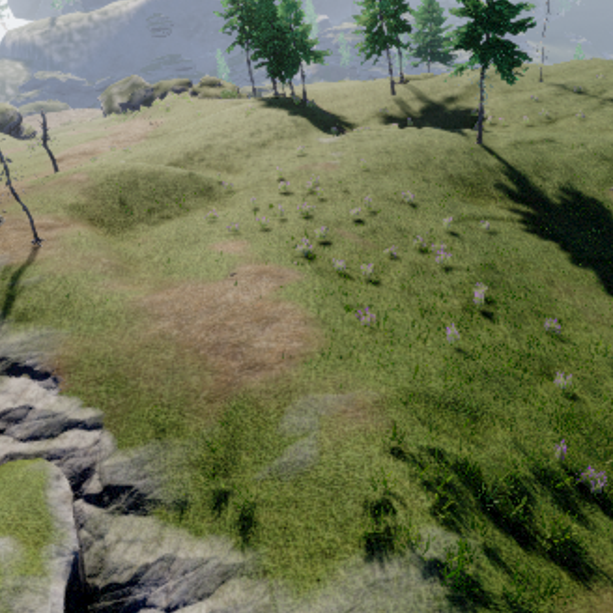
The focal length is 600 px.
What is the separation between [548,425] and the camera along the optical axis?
59.5 feet

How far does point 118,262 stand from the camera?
1011 inches

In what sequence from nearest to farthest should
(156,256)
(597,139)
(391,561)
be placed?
(391,561) → (156,256) → (597,139)

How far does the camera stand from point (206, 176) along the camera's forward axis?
3464cm

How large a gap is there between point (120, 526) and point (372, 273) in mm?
13579

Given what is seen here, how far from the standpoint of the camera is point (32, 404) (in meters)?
18.7

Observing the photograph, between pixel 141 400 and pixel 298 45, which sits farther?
pixel 298 45

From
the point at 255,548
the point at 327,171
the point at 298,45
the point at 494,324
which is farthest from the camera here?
the point at 298,45

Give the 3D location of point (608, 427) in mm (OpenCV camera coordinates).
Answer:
(8901, 3412, 18886)

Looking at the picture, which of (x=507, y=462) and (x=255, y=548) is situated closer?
(x=255, y=548)

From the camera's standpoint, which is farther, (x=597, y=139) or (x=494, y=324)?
(x=597, y=139)

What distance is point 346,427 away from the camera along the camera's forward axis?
15713mm

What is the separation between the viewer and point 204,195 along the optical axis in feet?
107

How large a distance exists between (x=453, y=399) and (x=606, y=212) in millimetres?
18603

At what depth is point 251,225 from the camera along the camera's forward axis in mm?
28551

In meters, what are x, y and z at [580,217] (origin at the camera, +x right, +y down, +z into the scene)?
(13.68, -4.63, 30.41)

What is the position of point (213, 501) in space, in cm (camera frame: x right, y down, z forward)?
(-231, 467, 1536)

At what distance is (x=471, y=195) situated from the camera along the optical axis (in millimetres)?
32518

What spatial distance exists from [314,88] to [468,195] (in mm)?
34109

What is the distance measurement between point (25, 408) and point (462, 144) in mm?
28629

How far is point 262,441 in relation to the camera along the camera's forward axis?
16.1 meters

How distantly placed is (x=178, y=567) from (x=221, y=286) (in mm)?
10585

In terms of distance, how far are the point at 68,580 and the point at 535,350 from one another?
52.5 ft
